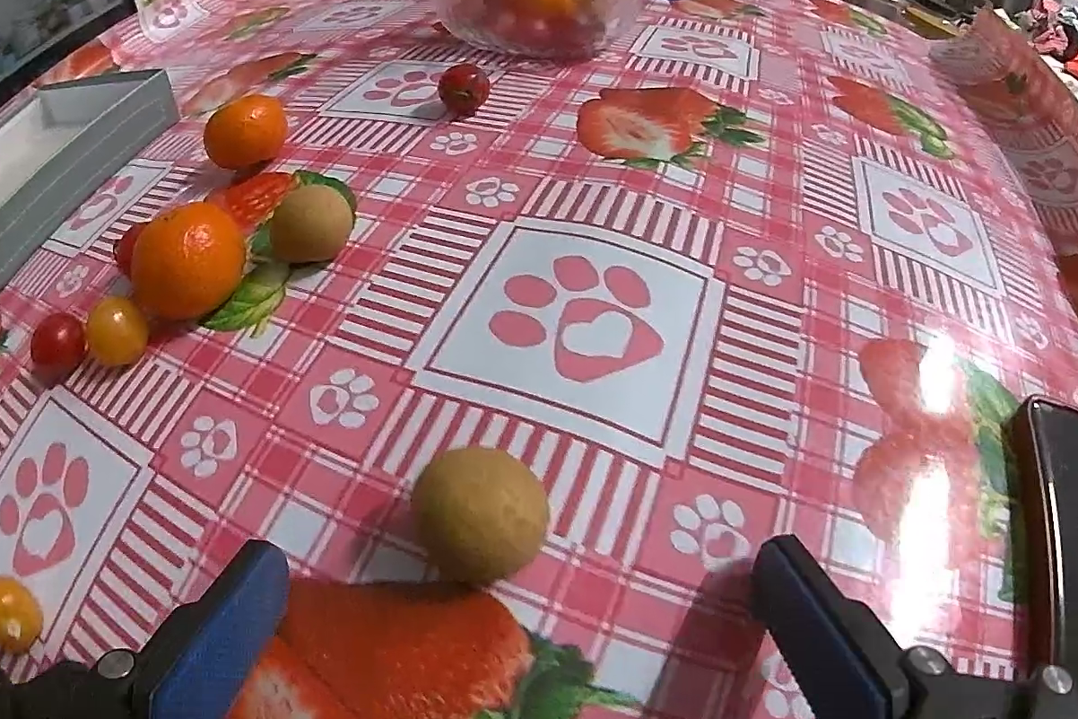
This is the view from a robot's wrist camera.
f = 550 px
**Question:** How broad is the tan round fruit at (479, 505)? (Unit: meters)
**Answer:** 0.025

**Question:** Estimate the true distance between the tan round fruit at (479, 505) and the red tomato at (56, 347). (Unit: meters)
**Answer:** 0.160

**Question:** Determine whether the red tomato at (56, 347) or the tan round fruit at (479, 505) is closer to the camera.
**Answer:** tan round fruit

